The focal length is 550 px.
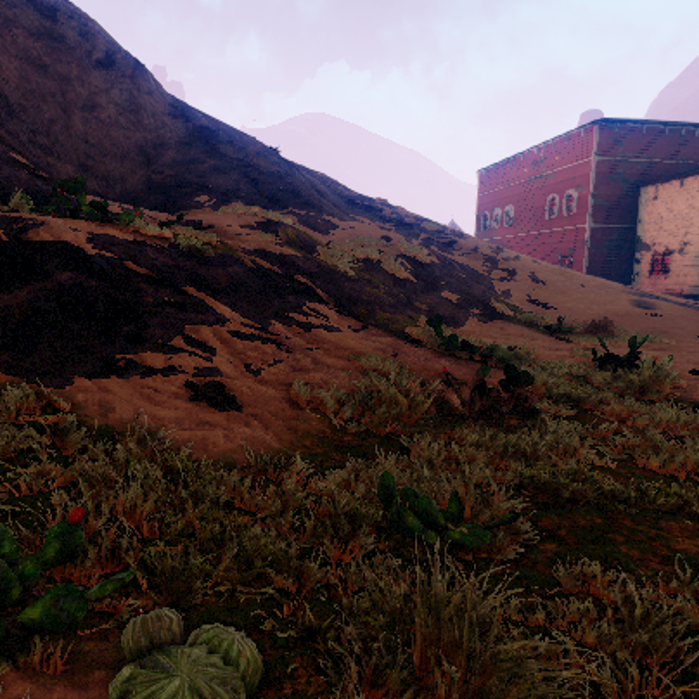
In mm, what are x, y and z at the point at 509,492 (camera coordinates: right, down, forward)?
(873, 797, 3248)

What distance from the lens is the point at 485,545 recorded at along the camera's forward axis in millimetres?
2636

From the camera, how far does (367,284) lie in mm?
11182

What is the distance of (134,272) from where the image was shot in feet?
17.6

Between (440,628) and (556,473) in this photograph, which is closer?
(440,628)

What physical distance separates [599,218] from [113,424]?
123 ft

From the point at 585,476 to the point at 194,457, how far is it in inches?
99.1

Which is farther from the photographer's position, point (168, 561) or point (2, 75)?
point (2, 75)

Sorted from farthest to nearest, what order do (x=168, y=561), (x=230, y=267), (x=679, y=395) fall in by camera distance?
(x=230, y=267), (x=679, y=395), (x=168, y=561)

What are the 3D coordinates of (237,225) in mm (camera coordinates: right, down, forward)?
(-2266, -2467, 10766)

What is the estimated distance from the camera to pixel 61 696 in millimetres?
1501

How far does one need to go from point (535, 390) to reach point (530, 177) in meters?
39.6

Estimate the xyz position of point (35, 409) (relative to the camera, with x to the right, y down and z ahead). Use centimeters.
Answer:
(-186, 35, 309)

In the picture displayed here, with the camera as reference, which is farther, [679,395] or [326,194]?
[326,194]

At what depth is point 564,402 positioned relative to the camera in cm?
607

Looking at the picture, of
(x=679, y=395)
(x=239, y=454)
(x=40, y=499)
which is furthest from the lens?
(x=679, y=395)

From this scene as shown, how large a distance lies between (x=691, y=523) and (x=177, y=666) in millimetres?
2823

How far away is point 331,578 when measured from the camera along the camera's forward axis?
2109 mm

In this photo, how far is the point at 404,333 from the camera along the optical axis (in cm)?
902

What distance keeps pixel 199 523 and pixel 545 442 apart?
8.94 ft

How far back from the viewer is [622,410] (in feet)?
18.3

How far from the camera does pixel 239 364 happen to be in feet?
16.4

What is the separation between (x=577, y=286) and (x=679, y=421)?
1572 cm
